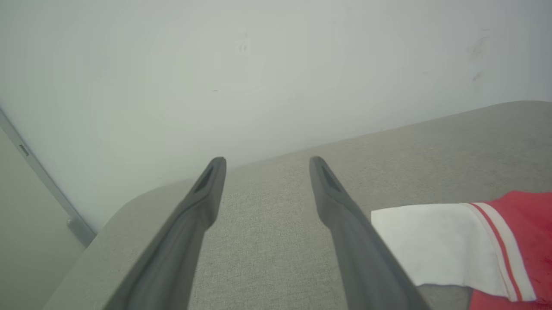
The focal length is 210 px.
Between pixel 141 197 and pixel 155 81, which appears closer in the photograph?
pixel 141 197

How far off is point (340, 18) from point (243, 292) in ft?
2.117

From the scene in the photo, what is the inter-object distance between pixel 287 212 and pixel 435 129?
38.8 centimetres

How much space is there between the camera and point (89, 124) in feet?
1.984

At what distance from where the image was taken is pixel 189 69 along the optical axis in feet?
1.883

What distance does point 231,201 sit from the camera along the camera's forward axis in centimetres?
38.0

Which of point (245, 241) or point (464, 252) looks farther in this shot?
point (245, 241)

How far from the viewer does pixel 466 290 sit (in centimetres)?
18.7

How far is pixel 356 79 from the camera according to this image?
0.633 m

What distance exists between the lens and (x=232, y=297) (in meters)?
0.230

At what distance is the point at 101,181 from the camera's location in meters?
0.687

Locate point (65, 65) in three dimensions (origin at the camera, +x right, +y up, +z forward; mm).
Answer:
(-548, 223, 533)

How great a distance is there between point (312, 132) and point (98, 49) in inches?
25.05

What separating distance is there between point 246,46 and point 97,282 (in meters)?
0.573

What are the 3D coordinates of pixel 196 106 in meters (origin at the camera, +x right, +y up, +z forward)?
(-0.224, 0.126, 0.618)

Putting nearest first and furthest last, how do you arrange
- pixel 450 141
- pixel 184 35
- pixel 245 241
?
pixel 245 241
pixel 450 141
pixel 184 35

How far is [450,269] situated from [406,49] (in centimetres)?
62.7

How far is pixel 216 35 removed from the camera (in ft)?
1.798

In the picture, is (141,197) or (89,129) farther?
(89,129)

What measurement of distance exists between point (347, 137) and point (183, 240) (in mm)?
709

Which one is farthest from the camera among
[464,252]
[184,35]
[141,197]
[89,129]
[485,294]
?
[89,129]

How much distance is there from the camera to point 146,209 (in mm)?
432

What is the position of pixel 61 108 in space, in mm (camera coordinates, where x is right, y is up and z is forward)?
(-601, 117, 576)
